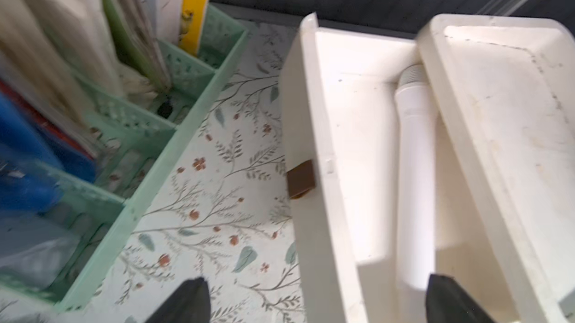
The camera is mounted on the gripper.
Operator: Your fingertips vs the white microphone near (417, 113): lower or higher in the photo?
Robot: In the photo, the fingertips appear lower than the white microphone near (417, 113).
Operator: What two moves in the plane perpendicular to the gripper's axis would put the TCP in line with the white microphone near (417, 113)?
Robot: Aligning the claw with the white microphone near (417, 113) in the tool frame takes 0.104 meters to the right and 0.049 meters down.
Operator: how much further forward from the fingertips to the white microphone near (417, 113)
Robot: Still 0.217 meters.
